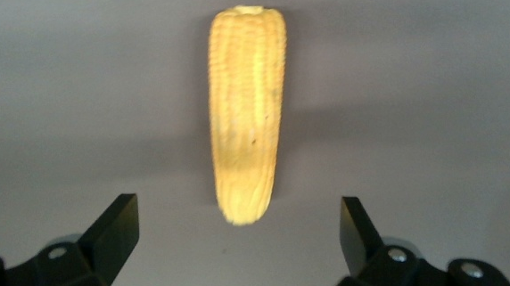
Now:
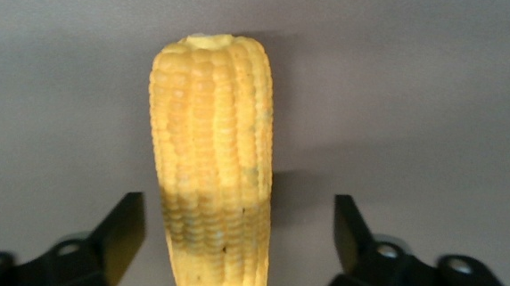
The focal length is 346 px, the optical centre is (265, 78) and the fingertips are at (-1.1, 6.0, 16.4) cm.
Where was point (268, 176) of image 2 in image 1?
[281, 100]
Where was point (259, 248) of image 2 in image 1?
[273, 146]
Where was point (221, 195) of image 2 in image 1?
[255, 105]
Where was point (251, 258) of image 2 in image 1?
[268, 153]
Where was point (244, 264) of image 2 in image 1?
[264, 155]
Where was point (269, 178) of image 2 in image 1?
[281, 102]
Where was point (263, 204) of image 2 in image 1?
[277, 116]
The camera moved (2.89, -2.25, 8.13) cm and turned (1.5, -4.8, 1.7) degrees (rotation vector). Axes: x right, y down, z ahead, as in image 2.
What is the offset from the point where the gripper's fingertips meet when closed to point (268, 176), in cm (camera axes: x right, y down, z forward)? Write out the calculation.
Match in image 1: (281, 100)
Lens distortion: small
Without the rotation = (281, 100) rotated by (-1.5, 4.8, -1.7) degrees = (311, 108)
Disparity in y = 108 - 176 = -68 px
Pixels from centre = 108 - 78 = 30 px
Depth = (focal length * move down - pixels from centre * move ahead) / disparity = (346 * (-2.25) - 30 * 8.13) / (-68) = (-778.5 - 243.9) / (-68) = -1022.4 / (-68) = 15.0 cm
Right of the camera = (x - centre x) * depth / focal length = (268 - 265) * 15.0 / 346 = 0.1 cm
Down from the camera = (y - centre y) * depth / focal length = (176 - 78) * 15.0 / 346 = 4.2 cm
Offset = (right, down, depth) - fingertips = (0.1, 4.2, 15.0) - (-1.1, 6.0, 16.4) = (1.2, -1.8, -1.4) cm
Between the fingers? no
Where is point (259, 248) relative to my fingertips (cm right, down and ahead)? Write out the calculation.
Match in image 1: (273, 146)
Lens distortion: small
Without the rotation = (273, 146) rotated by (-1.5, 4.8, -1.7) degrees = (304, 155)
Disparity in y = 155 - 248 = -93 px
Pixels from centre = 155 - 78 = 77 px
Depth = (focal length * move down - pixels from centre * move ahead) / disparity = (346 * (-2.25) - 77 * 8.13) / (-93) = (-778.5 - 626.01) / (-93) = -1404.51 / (-93) = 15.1 cm
Right of the camera = (x - centre x) * depth / focal length = (259 - 265) * 15.1 / 346 = -0.3 cm
Down from the camera = (y - centre y) * depth / focal length = (248 - 78) * 15.1 / 346 = 7.4 cm
Offset = (right, down, depth) - fingertips = (-0.3, 7.4, 15.1) - (-1.1, 6.0, 16.4) = (0.8, 1.4, -1.3) cm
Between the fingers? maybe
